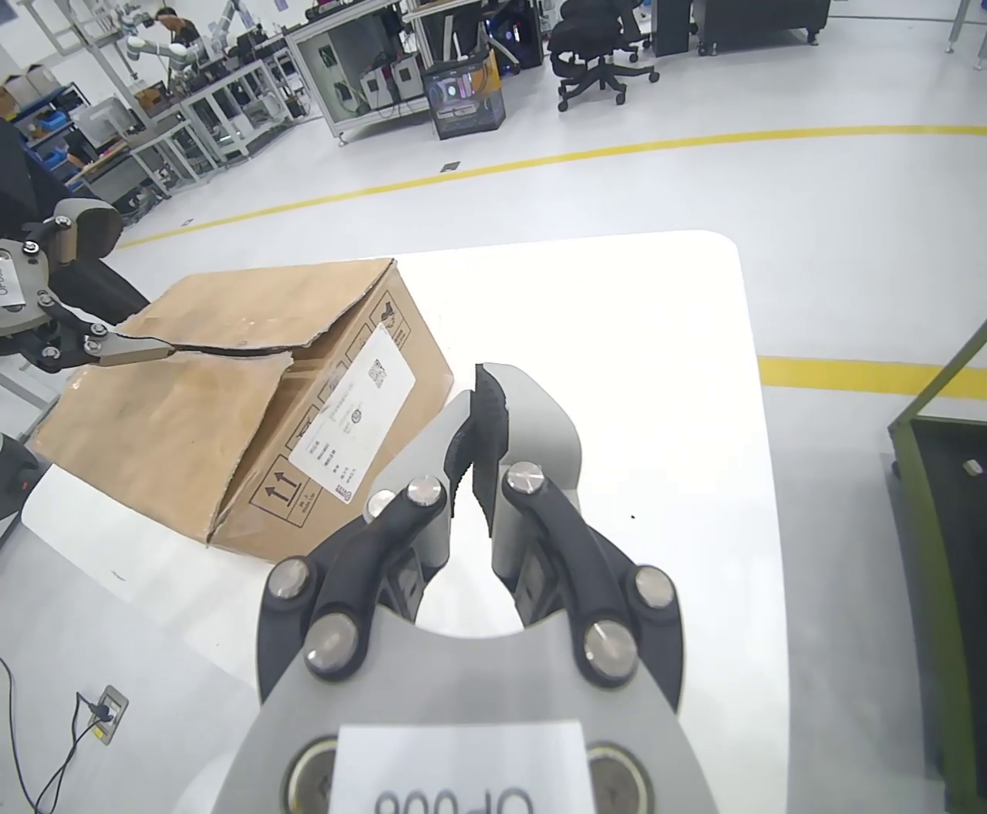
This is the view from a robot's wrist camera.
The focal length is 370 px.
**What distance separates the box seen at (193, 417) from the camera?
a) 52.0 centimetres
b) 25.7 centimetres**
b) 25.7 centimetres

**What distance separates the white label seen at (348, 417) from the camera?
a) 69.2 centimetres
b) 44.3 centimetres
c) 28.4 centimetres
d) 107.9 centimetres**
c) 28.4 centimetres

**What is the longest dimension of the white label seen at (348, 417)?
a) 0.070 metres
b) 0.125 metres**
b) 0.125 metres

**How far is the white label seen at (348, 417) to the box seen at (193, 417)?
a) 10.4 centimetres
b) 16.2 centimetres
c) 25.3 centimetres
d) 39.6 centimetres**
a) 10.4 centimetres

